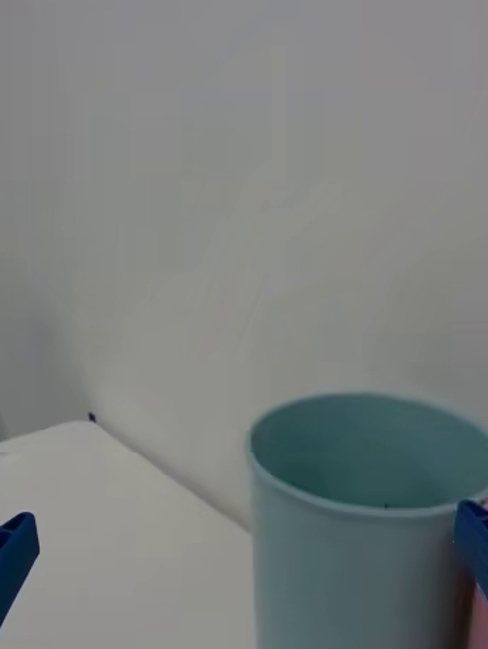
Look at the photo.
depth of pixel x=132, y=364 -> around 75.4 centimeters
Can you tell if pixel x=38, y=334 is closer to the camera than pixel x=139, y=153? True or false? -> false
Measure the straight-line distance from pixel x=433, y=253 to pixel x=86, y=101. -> around 51.1 centimeters
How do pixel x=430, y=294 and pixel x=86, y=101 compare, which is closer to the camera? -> pixel x=430, y=294
